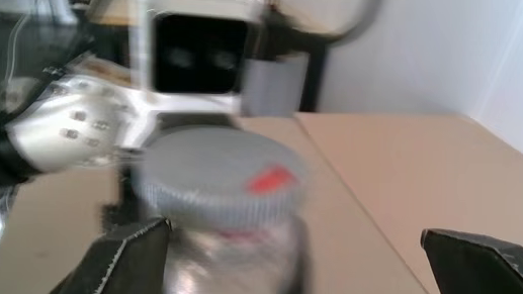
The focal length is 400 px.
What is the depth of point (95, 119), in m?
0.23
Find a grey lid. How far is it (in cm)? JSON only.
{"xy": [207, 178], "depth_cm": 11.2}
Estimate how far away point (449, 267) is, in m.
0.09
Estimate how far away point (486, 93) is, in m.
0.83
